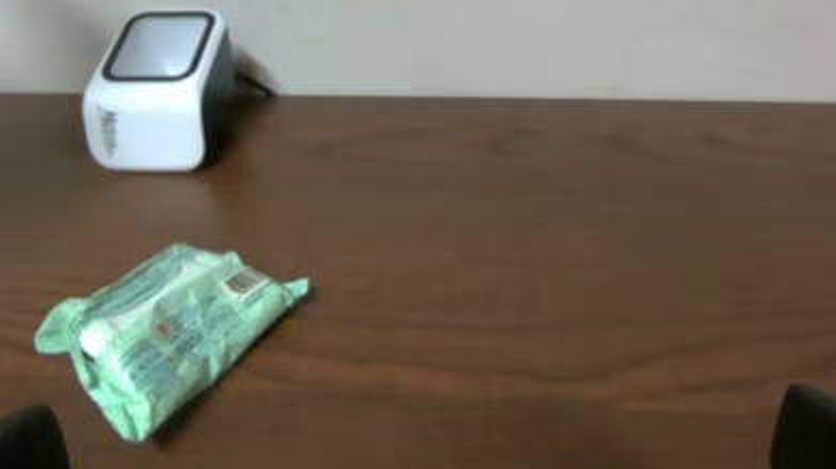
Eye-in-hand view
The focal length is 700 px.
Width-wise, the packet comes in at 6.4 cm.
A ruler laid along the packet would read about 9.6 cm.
